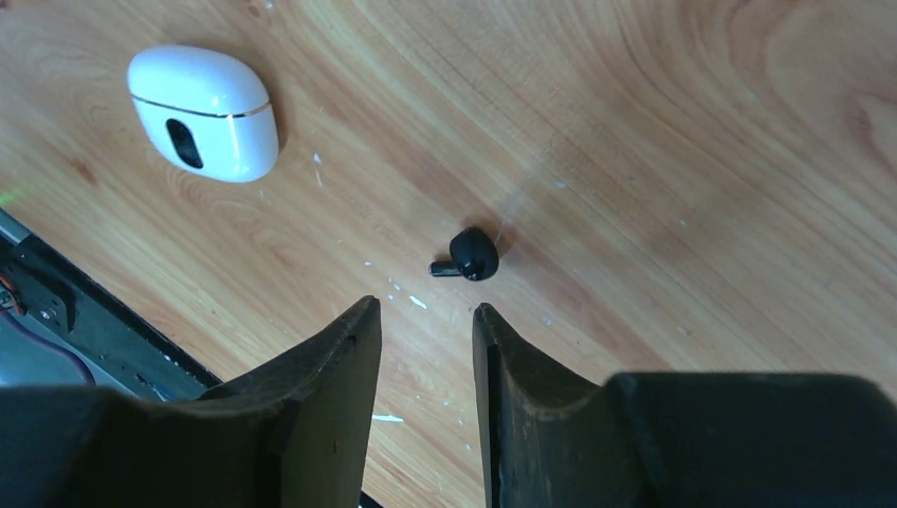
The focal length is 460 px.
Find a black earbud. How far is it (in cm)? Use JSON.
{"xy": [472, 265], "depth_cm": 15.2}
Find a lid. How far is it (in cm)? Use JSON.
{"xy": [195, 79], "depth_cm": 14.2}
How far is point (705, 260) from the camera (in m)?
0.130
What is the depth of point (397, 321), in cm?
20.5
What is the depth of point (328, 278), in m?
0.207
